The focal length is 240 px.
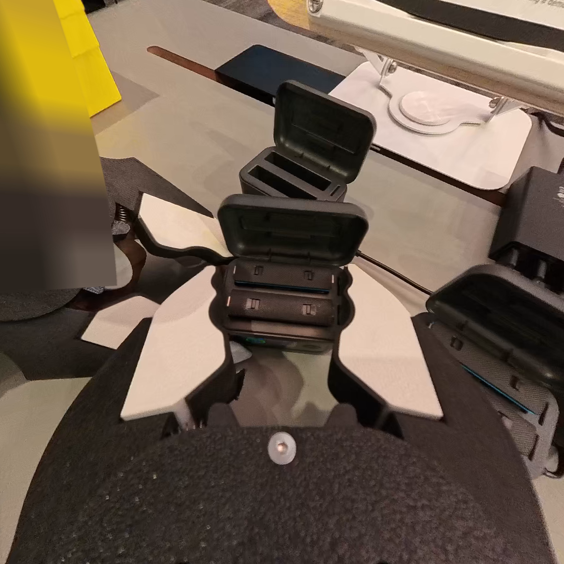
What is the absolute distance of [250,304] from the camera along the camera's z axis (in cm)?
13.1

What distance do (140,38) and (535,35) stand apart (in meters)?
0.481

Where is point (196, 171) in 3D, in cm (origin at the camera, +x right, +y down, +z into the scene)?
(-8.9, -11.6, 24.7)

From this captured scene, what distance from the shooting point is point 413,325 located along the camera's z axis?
8.5 cm

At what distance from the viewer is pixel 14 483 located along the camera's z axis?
0.453 feet

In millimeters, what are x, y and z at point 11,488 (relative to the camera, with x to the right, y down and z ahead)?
(-157, 120, 137)

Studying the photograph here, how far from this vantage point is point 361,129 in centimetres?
15.4

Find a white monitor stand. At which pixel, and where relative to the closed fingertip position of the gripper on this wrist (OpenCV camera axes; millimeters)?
(427, 113), offset (168, -187, 130)

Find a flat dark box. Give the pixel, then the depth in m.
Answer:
[274,73], 0.325 m

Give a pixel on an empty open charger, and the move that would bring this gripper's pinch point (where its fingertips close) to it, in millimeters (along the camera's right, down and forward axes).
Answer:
(293,179), offset (8, -68, 32)

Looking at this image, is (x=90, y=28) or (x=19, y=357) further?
(x=90, y=28)

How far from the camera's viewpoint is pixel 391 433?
0.201ft

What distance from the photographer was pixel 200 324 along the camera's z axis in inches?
3.38

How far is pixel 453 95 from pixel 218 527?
1.467 ft

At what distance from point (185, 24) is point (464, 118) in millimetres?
444

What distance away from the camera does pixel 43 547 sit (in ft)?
0.133

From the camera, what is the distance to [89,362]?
10.1cm

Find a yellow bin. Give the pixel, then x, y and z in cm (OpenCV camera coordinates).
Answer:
(97, 76), at (-20.3, -22.6, 26.1)

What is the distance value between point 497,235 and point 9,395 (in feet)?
1.288

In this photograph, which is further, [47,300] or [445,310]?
[445,310]

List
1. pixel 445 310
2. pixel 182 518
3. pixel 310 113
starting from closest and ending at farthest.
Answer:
pixel 182 518, pixel 445 310, pixel 310 113

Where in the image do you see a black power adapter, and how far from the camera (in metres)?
(534,213), 0.195 metres
